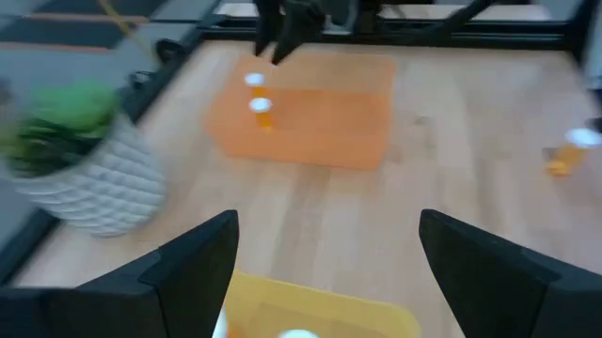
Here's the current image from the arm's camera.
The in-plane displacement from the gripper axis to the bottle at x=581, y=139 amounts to 306 millimeters to the right and 27 millimeters down.
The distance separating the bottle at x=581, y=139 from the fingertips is 389 millimeters.
